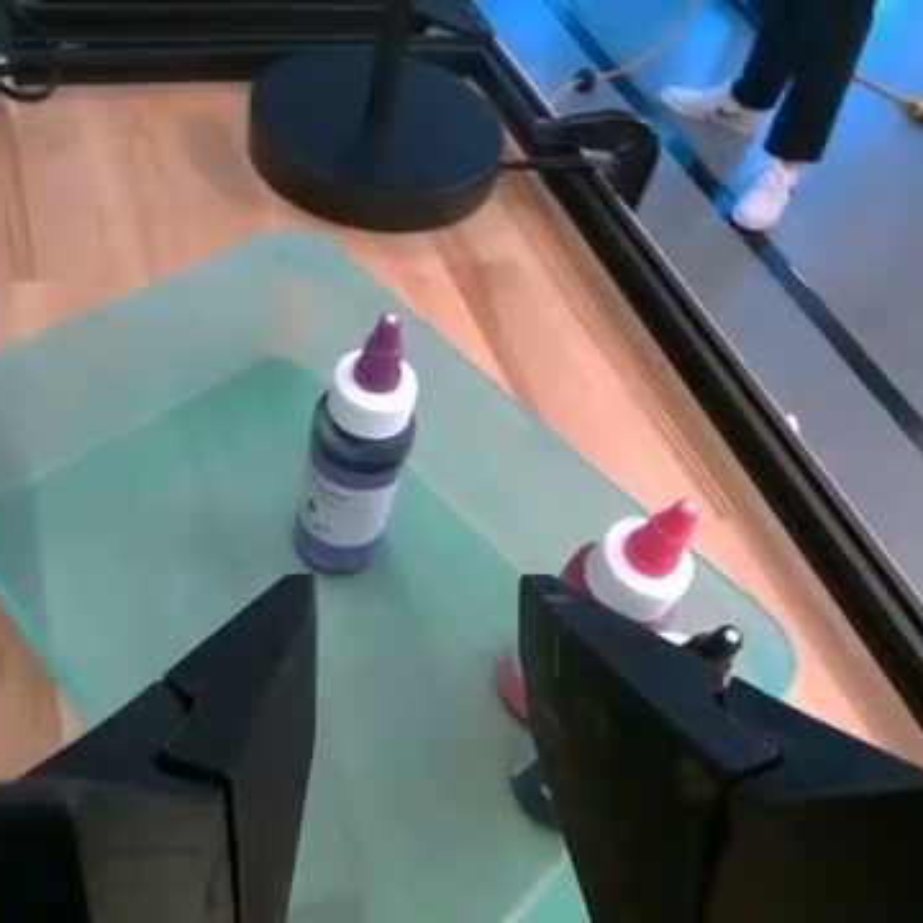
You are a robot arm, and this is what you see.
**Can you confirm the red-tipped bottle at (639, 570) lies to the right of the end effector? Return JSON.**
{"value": true}

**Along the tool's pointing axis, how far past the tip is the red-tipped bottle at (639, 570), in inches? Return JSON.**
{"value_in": 4.3}

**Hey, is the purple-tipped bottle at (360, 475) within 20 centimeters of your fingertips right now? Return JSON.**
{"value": true}

